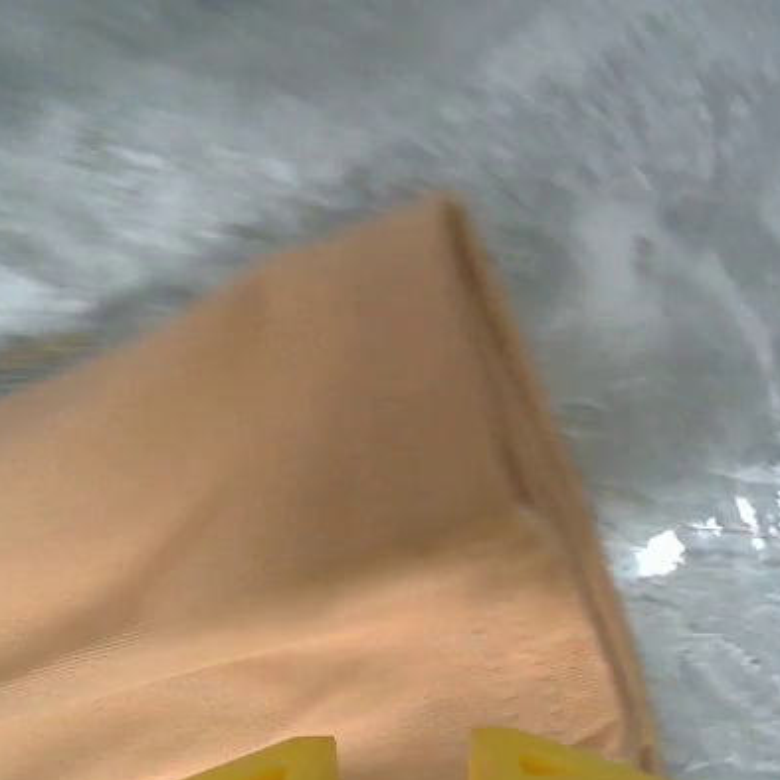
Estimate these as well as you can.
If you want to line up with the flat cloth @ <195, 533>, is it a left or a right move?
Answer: left
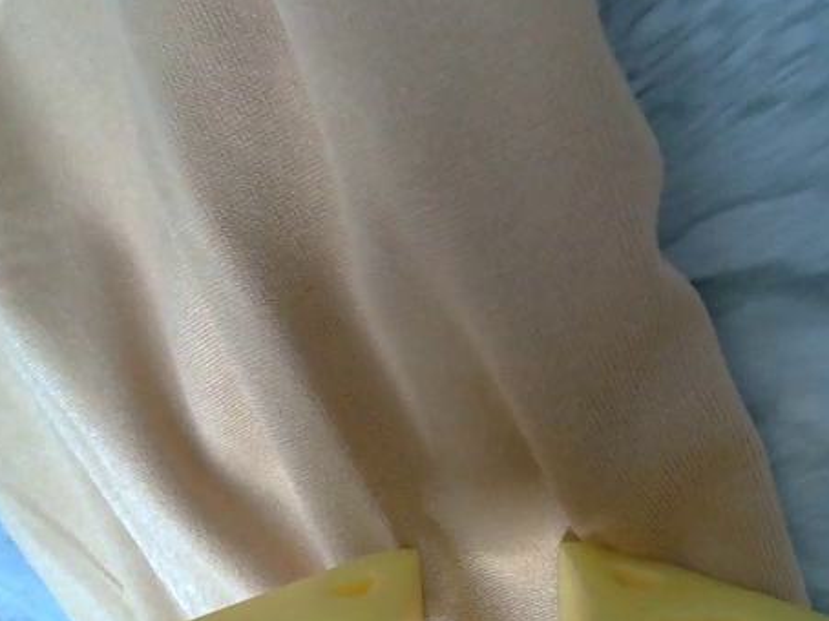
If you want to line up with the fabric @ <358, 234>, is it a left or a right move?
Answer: left
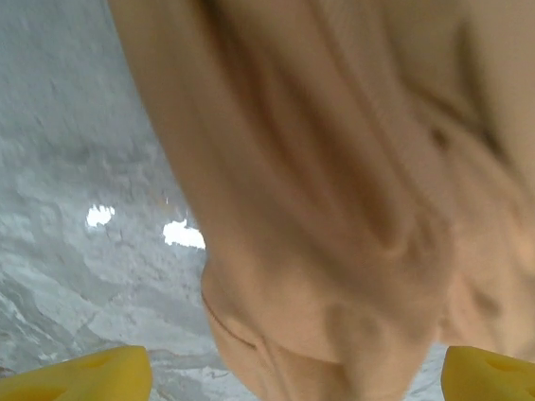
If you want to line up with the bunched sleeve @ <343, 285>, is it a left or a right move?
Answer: right
